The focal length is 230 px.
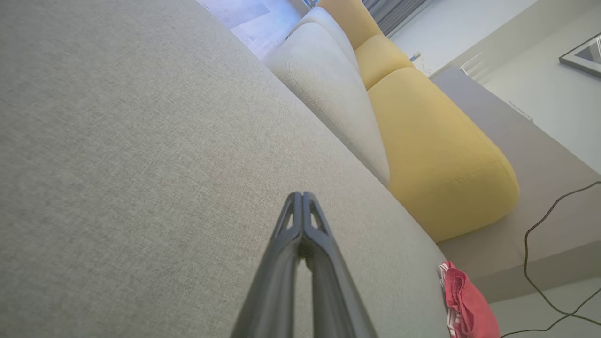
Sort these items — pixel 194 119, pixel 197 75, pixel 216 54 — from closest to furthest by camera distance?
pixel 194 119
pixel 197 75
pixel 216 54

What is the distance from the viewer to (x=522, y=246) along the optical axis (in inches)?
28.37

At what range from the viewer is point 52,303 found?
0.10m

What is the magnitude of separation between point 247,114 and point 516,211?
995 mm

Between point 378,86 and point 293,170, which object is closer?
point 293,170

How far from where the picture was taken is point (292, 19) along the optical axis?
8.262 feet

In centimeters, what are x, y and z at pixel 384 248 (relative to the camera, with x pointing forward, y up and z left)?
(35.9, -10.9, -13.2)

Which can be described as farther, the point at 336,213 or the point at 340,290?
the point at 336,213

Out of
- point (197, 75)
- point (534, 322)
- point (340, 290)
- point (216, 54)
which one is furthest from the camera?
point (534, 322)

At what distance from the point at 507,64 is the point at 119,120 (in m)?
2.32

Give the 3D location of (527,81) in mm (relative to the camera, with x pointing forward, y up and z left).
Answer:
(1400, 631, -1458)

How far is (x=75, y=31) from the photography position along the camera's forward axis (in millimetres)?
172

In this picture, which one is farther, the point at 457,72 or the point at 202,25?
the point at 457,72

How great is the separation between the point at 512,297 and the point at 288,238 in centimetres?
108.8

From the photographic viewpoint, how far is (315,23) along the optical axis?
136.2 centimetres

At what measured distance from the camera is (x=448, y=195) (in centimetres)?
75.0

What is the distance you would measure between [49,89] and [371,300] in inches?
13.72

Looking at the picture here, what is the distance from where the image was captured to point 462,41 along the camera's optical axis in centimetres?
169.9

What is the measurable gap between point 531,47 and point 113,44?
7.811ft

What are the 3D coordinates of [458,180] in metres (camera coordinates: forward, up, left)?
(0.723, -0.004, -0.503)

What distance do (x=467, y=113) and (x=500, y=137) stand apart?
0.29 meters

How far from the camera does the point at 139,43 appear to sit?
8.37 inches

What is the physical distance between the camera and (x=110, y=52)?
185 millimetres
